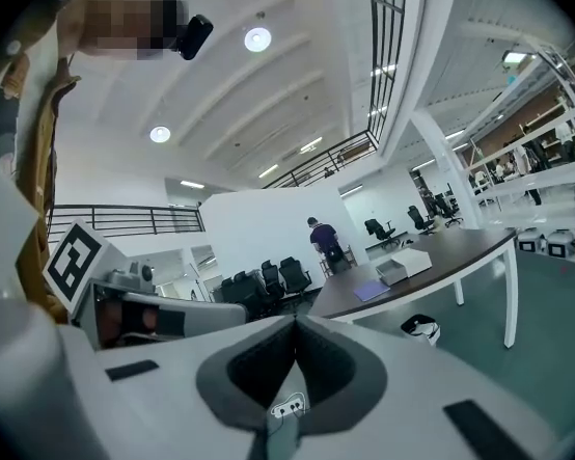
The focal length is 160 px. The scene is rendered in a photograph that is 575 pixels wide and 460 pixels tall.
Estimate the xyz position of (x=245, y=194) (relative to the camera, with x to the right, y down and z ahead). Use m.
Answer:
(-1.142, -0.964, 4.175)

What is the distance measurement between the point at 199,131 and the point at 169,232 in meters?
3.941

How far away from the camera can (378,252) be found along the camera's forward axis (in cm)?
458.9

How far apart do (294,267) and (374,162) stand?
395.3cm

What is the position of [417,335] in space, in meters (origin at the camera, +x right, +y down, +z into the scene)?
(0.903, 0.727, 0.746)

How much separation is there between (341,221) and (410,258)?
2702 millimetres

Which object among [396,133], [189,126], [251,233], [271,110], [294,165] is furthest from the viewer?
[294,165]

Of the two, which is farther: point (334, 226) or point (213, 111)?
point (213, 111)

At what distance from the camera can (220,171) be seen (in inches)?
277.90

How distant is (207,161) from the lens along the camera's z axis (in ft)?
21.232

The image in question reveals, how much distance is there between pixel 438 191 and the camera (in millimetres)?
5259

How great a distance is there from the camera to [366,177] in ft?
17.860

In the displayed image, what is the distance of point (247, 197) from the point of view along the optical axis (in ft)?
13.615

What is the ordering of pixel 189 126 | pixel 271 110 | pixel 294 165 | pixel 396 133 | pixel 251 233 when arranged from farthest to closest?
pixel 294 165, pixel 271 110, pixel 189 126, pixel 251 233, pixel 396 133

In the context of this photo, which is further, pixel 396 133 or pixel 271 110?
pixel 271 110

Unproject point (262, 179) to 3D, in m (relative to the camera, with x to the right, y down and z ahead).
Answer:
(-1.510, -3.017, 9.076)

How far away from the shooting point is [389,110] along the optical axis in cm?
234.7

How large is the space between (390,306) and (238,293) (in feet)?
9.683

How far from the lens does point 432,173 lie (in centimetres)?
539.4

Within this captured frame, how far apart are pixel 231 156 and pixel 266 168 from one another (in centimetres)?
221.4

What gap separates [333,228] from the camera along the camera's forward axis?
3.208 meters

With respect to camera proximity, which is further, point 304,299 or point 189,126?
point 189,126

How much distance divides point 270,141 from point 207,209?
451.9cm
